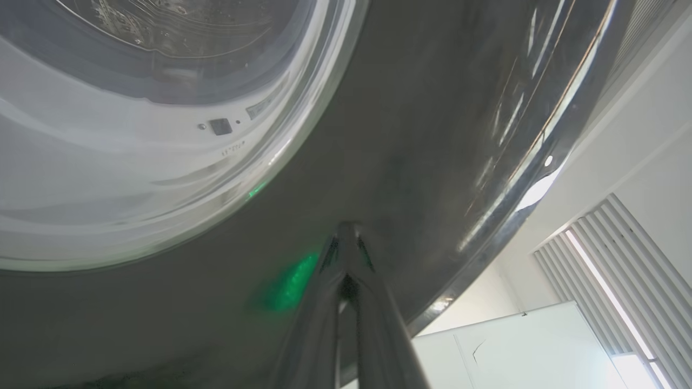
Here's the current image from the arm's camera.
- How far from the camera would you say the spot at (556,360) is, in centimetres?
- 170.8 centimetres
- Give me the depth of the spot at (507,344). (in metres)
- 1.775 metres
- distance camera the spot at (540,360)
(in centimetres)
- 170.8 centimetres
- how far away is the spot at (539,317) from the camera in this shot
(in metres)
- 1.814 metres
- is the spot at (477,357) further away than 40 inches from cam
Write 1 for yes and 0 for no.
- 1
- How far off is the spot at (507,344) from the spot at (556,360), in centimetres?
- 32.5 centimetres
